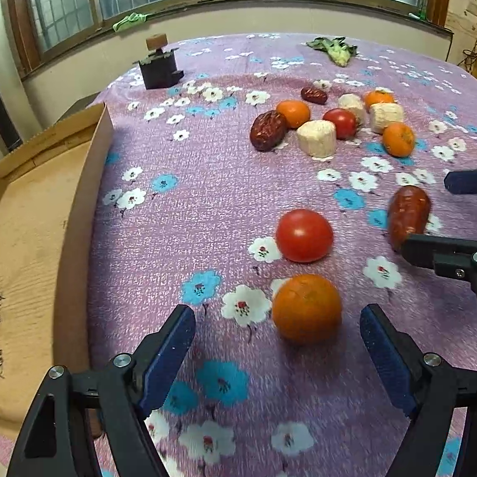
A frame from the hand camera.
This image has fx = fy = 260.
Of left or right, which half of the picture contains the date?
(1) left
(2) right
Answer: 2
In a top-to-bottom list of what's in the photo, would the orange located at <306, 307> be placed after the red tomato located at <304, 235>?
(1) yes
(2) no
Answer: 1
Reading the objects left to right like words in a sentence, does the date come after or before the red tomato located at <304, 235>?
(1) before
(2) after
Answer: 2
